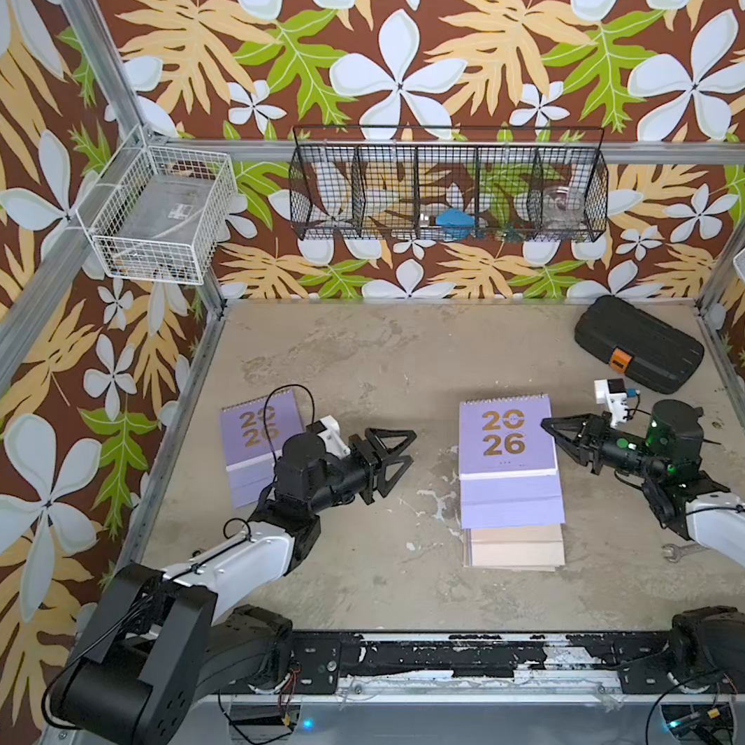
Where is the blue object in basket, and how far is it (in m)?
(457, 225), 0.956 m
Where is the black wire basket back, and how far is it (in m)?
(360, 183), 0.988 m
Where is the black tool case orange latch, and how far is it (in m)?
(656, 354), 1.061 m
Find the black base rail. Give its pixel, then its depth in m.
(642, 662), 0.756 m
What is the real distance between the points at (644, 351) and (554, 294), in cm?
28.5
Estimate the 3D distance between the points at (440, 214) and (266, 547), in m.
0.678
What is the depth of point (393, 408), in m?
1.057
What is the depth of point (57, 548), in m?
0.744
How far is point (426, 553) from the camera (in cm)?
86.5
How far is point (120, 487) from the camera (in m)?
0.903
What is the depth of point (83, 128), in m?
0.800
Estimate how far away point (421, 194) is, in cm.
100.8
